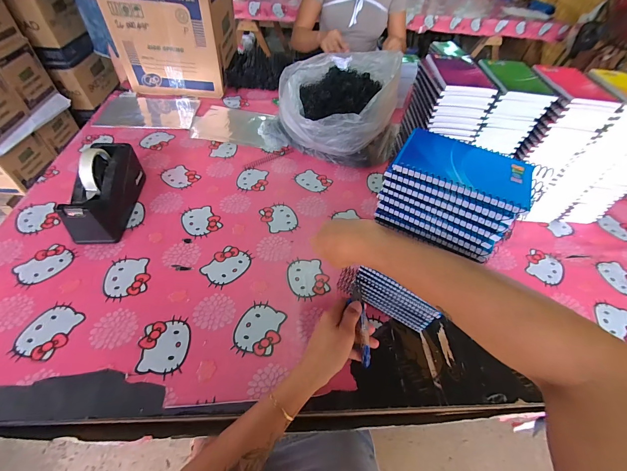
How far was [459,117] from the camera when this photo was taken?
18.60 inches

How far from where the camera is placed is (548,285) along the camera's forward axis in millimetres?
567

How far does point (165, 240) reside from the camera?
563 millimetres

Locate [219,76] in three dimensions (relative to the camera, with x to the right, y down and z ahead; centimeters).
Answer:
(-29.9, -50.3, 90.1)

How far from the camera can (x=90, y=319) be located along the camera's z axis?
0.45 meters

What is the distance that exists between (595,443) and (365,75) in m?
0.83

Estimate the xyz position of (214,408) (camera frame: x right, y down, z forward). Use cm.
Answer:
(-13.6, 23.7, 39.0)

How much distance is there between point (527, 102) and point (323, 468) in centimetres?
70.1

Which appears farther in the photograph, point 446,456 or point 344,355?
point 446,456

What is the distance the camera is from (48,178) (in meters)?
0.65

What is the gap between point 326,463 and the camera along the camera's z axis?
0.51m

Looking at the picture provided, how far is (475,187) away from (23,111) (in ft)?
7.84

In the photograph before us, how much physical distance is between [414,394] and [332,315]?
0.583ft

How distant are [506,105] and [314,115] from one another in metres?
0.41

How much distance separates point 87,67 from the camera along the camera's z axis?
2121 mm

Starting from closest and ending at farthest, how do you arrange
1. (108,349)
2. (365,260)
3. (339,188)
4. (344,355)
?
(365,260), (344,355), (108,349), (339,188)

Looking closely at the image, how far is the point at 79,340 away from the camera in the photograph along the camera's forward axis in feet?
1.41

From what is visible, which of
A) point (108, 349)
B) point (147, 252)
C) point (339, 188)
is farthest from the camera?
point (339, 188)

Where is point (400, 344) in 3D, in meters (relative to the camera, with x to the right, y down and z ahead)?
(0.143, 0.177, 0.464)

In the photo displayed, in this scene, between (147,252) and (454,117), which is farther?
(147,252)

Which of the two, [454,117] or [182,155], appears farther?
[182,155]

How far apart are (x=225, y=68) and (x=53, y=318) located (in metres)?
0.86

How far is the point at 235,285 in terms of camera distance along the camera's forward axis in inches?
20.16
